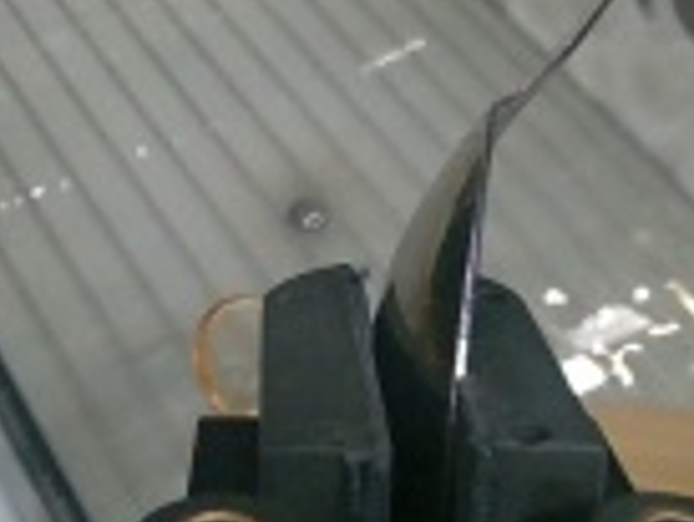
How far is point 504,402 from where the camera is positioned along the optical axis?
83 mm

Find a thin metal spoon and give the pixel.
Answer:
(473, 255)

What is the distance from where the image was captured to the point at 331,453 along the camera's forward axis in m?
0.078

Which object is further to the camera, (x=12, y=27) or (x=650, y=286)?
(x=12, y=27)

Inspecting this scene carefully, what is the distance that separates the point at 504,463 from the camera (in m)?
0.077

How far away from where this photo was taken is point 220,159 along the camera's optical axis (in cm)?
22.7

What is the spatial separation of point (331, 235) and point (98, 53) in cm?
6.9

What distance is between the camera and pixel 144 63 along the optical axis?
9.47 inches

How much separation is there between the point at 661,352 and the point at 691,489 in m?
0.037

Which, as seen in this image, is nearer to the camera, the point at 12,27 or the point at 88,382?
the point at 88,382

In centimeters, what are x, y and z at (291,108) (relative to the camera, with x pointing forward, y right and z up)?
(23.7, -1.2, 3.3)

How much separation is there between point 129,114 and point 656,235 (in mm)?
112

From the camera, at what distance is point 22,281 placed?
0.204 m

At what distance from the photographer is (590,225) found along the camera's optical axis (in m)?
0.228

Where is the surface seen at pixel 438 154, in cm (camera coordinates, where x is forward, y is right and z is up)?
(23.4, 1.9, 2.2)

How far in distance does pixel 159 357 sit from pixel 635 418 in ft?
0.273

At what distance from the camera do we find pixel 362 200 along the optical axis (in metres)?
0.225
